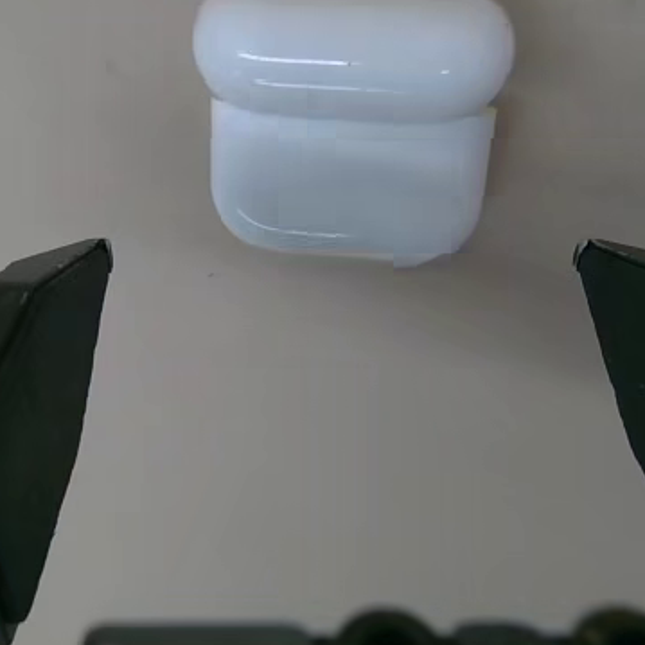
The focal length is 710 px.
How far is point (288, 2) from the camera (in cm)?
10.6
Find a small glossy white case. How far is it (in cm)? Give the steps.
Pixel: (349, 121)
Endpoints: (211, 120), (493, 129)
Apparent size = √((493 - 211)² + (129 - 120)²) = 282 px
Physical size ≈ 4.5 cm
Distance = focal length × physical size / apparent size = 710 × 4.5 / 282 = 11.3 cm
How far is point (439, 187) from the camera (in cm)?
11.3
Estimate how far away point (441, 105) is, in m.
0.105
